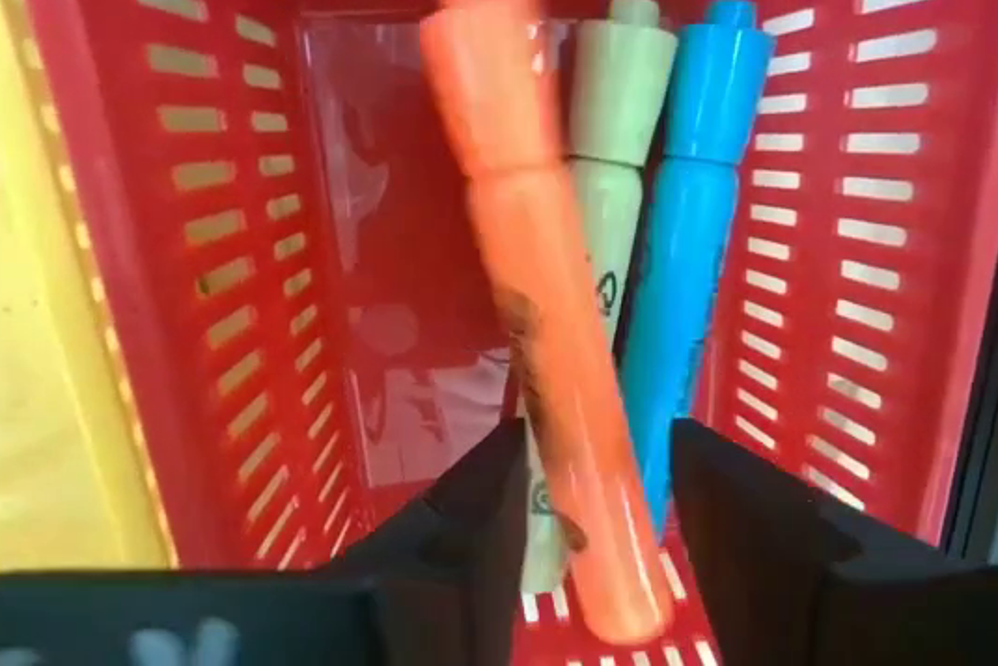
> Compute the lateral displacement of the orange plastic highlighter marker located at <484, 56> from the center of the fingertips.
Something like 18 mm to the left.
